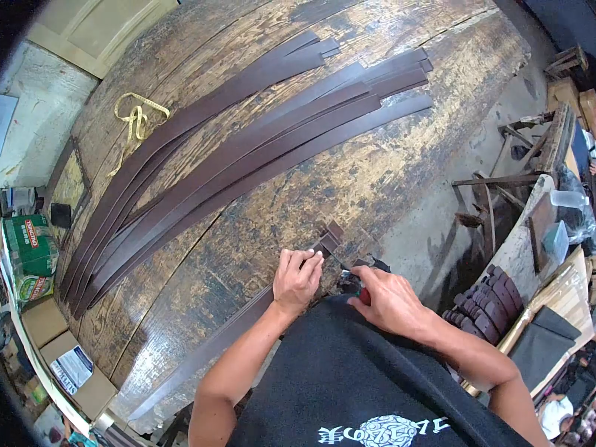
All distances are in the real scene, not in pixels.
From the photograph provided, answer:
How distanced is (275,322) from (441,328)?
270 millimetres

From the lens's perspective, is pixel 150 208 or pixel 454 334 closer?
pixel 454 334

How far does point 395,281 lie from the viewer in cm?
29.0

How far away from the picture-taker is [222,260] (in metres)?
0.475

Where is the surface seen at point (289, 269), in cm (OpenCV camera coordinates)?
(-1.4, 7.7, 38.6)

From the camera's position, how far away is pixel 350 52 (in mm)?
420

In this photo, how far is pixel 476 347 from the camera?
21.2cm

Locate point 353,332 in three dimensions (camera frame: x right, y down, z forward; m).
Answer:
(0.080, 0.161, 0.307)

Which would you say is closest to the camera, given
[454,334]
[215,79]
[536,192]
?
[454,334]

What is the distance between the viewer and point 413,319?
256mm

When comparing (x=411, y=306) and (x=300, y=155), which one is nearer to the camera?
(x=411, y=306)

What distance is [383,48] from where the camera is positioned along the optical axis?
417 millimetres

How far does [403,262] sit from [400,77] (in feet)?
3.632

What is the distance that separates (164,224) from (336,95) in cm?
46.3

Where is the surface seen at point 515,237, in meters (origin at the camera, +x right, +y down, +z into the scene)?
(0.726, 0.045, 0.510)

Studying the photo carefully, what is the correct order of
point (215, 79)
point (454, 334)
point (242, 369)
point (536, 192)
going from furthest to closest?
point (536, 192)
point (215, 79)
point (242, 369)
point (454, 334)

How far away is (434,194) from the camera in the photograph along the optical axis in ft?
4.021

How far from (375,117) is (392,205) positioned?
0.652ft

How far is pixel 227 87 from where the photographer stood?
430 mm

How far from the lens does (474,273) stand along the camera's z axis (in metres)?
1.222

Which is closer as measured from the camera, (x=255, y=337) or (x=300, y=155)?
(x=255, y=337)

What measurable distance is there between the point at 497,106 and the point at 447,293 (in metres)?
1.518

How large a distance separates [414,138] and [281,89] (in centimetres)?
31.6
